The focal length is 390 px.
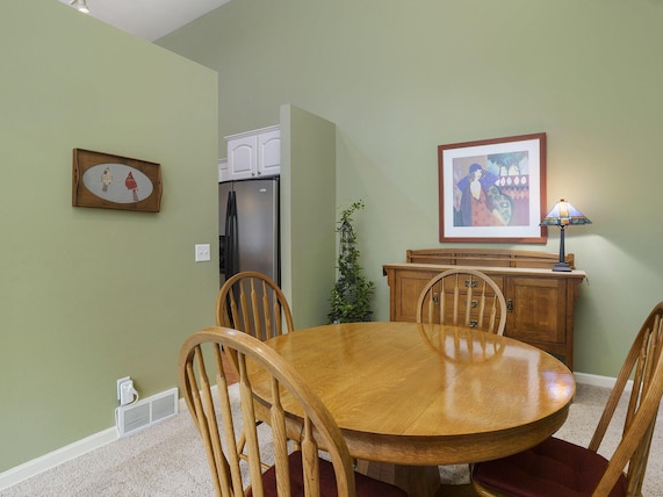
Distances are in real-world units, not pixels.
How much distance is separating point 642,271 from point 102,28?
3.91 meters

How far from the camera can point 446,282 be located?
3120mm

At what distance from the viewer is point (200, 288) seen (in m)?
2.84

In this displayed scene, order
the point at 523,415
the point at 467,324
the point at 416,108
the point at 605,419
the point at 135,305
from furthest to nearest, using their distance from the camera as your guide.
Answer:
the point at 416,108 > the point at 135,305 > the point at 467,324 > the point at 605,419 > the point at 523,415

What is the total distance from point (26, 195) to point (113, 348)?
96cm

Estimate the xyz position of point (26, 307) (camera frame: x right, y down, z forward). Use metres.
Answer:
(-1.54, 0.30, 1.99)

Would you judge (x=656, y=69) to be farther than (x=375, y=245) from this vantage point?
No

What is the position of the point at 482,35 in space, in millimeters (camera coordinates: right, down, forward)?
(1297, -1830, 3384)

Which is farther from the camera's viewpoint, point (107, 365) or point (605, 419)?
point (107, 365)

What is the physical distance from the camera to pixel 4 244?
1.91 m

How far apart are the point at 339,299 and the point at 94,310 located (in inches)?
84.5

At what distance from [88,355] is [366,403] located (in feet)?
6.12

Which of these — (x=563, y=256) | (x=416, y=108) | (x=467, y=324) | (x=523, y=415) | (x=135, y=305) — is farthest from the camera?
(x=416, y=108)

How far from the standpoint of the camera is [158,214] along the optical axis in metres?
2.56

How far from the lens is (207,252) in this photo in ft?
9.45

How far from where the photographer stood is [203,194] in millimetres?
2843

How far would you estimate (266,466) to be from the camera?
1863 mm

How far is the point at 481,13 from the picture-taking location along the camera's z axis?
338 centimetres

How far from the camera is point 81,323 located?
86.4 inches

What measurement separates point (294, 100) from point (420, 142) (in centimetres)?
160

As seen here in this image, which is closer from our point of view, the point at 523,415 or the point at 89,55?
the point at 523,415

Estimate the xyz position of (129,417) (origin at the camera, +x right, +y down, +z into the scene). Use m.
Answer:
(-1.20, 1.01, 2.35)

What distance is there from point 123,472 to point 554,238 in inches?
128
